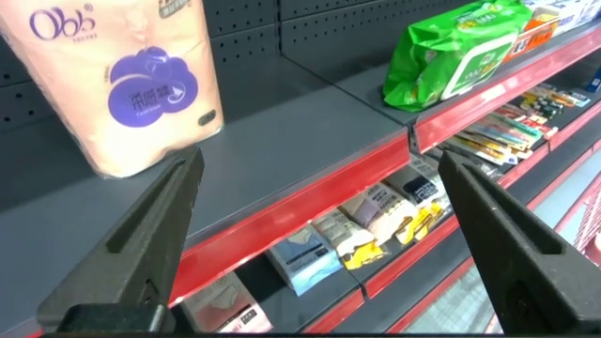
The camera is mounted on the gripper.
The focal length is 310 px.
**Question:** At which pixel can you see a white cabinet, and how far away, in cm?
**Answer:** No white cabinet in view, so I can't say.

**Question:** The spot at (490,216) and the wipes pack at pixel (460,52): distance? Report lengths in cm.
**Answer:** 32.4 cm

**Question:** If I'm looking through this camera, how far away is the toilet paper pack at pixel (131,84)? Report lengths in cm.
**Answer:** 29.3 cm

